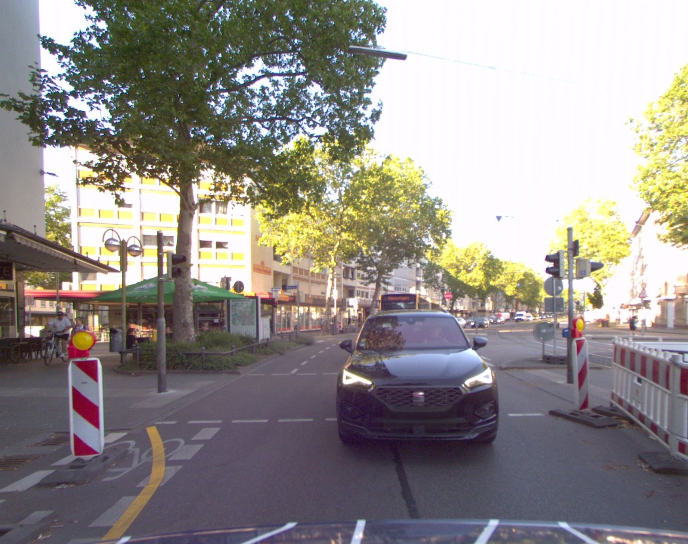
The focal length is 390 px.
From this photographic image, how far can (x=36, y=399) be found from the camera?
8.20 meters

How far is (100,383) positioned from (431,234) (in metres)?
39.7

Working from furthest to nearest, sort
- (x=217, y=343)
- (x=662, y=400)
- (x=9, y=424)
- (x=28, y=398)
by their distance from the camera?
(x=217, y=343) → (x=28, y=398) → (x=9, y=424) → (x=662, y=400)

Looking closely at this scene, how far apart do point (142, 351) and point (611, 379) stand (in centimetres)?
1126

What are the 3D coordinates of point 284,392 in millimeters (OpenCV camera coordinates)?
(-1321, 2711, 8591)

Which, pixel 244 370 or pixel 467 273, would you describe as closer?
pixel 244 370

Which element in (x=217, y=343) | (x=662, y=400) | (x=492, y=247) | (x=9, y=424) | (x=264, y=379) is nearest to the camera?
(x=662, y=400)

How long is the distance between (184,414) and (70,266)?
11.7 metres

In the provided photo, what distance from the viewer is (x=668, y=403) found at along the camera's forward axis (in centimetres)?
352

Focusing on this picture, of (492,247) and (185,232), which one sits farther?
(492,247)

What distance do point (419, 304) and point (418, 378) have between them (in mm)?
20501

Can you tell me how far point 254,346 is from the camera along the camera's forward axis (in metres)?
13.6

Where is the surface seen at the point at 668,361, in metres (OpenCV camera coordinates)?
(4.75, 1.30, 5.39)

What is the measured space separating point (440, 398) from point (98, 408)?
22.6ft

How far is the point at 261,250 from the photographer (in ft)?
117

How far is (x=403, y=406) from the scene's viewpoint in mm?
3680

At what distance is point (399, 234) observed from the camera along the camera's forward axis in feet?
141

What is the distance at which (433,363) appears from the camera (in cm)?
476

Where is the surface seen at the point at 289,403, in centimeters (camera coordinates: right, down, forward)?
(-106, 258, 746)

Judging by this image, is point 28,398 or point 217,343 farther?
point 217,343

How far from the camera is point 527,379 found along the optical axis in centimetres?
920

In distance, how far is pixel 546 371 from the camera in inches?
399

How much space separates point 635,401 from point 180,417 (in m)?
6.88
